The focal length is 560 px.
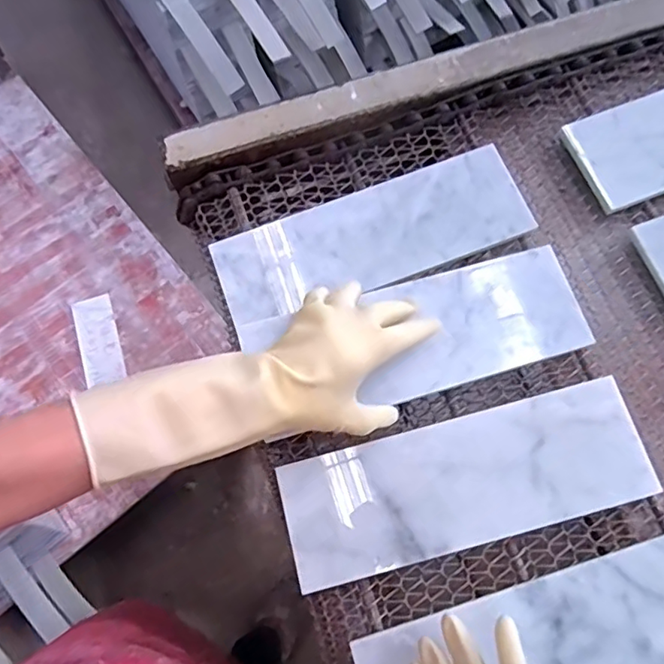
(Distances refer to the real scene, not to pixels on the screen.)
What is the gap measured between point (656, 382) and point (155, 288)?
38.56 inches

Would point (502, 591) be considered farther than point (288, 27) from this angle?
No

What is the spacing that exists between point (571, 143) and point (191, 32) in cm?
79.4

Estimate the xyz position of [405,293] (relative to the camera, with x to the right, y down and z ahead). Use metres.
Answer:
(0.068, -0.036, 0.513)

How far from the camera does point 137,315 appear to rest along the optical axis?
116.9 cm

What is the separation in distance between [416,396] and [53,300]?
986mm

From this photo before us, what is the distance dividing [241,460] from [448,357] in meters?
0.846

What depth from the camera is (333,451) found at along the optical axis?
491 millimetres

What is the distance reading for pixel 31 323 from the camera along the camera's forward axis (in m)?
1.174

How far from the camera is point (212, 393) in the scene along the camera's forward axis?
1.262ft

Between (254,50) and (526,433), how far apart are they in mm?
999

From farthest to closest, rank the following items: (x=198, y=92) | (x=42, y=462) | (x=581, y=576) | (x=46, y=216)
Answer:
(x=46, y=216) → (x=198, y=92) → (x=581, y=576) → (x=42, y=462)

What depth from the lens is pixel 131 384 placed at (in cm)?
38.8

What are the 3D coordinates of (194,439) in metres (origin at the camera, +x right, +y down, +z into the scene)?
(-0.095, 0.074, 0.386)

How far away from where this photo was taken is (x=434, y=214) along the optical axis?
560 millimetres

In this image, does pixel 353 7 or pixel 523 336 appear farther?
pixel 353 7

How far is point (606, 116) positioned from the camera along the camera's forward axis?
1.925ft

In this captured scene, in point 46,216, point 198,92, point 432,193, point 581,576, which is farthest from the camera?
point 46,216

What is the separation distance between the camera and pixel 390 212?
56.1 cm

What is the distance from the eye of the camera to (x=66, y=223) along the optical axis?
4.168ft

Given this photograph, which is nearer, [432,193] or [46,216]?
[432,193]

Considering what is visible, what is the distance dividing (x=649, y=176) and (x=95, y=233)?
1.107m

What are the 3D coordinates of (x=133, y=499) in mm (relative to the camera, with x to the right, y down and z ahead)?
(-377, 317, 1063)
